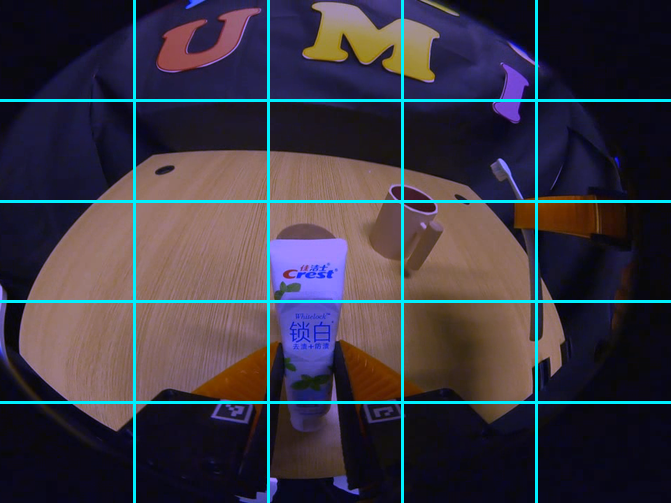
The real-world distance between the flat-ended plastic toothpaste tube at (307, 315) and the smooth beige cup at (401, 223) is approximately 21.3 cm.
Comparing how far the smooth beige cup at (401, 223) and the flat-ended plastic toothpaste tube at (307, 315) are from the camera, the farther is the smooth beige cup.
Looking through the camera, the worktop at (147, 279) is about 21.0 cm away.
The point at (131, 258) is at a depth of 22.1 cm.
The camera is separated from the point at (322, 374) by 12.2 cm.
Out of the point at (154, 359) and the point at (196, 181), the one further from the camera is the point at (196, 181).
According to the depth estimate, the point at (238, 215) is 33.3 cm from the camera.
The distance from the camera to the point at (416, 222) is 27.3 cm.
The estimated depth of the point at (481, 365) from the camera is 21.5 cm.
